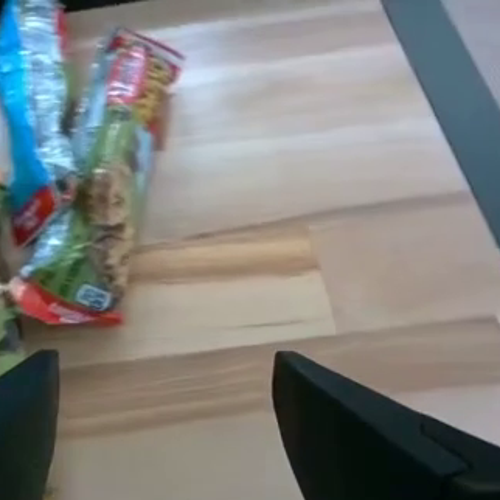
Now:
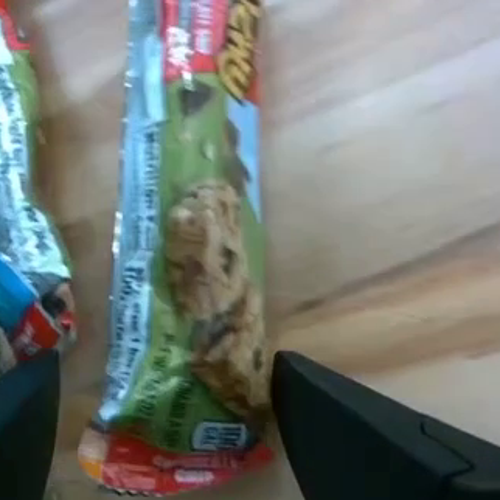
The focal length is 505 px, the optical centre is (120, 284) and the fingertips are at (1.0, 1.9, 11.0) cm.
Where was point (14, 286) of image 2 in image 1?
[38, 171]
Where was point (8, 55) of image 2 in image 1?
[59, 57]
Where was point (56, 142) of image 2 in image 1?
[74, 110]
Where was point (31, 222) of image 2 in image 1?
[60, 140]
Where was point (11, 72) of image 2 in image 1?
[61, 66]
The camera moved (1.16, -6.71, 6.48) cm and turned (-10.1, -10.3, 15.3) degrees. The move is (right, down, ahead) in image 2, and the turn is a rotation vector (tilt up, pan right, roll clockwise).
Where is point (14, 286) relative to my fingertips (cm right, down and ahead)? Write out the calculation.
In image 1: (38, 171)
Lens distortion: small
Corrected for the turn = (38, 171) rotated by (10.1, 10.3, -15.3) degrees = (87, 92)
Shift in y = 92 - 286 = -194 px
Pixels from centre = 92 - 284 = -192 px
Depth = (focal length · move down - pixels from centre · move ahead) / shift = (505 · (-6.71) - (-192) · 6.48) / (-194) = (-3388.55 - (-1244.16)) / (-194) = -2144.39 / (-194) = 11.1 cm
Right of the camera = (x - centre x) · depth / focal length = (14 - 120) · 11.1 / 505 = -2.3 cm
Down from the camera = (y - centre y) · depth / focal length = (286 - 284) · 11.1 / 505 = 0.0 cm
From the fingertips = (right, down, depth) - fingertips = (-2.3, 0.0, 11.1) - (1.0, 1.9, 11.0) = (-3.3, -1.9, 0.1) cm
Is that point where the fingertips would close? maybe
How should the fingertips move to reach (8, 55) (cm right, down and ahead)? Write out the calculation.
In image 1: (59, 57)
Lens distortion: small
Corrected for the turn = (59, 57) rotated by (10.1, 10.3, -15.3) degrees = (73, -40)
Shift in y = -40 - 55 = -95 px
Pixels from centre = -40 - 284 = -324 px
Depth = (focal length · move down - pixels from centre · move ahead) / shift = (505 · (-6.71) - (-324) · 6.48) / (-95) = (-3388.55 - (-2099.52)) / (-95) = -1289.03 / (-95) = 13.6 cm
Right of the camera = (x - centre x) · depth / focal length = (8 - 120) · 13.6 / 505 = -3.0 cm
Down from the camera = (y - centre y) · depth / focal length = (55 - 284) · 13.6 / 505 = -6.2 cm
From the fingertips = (right, down, depth) - fingertips = (-3.0, -6.2, 13.6) - (1.0, 1.9, 11.0) = (-4.0, -8.1, 2.6) cm
Is that point where the fingertips would close? no
